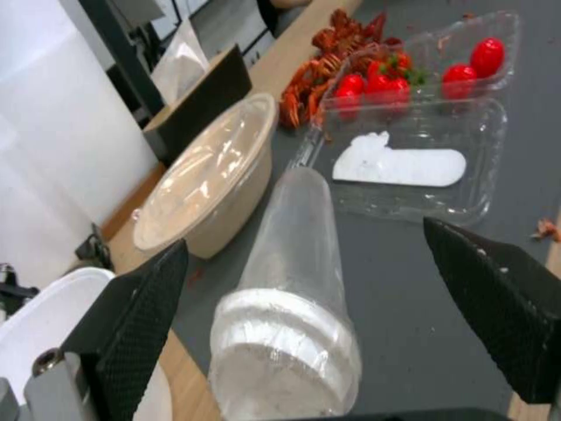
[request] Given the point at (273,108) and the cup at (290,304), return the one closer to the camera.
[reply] It's the cup at (290,304).
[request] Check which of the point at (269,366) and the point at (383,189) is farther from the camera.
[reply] It's the point at (383,189).
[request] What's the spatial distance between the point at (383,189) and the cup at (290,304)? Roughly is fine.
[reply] Just about 18 cm.
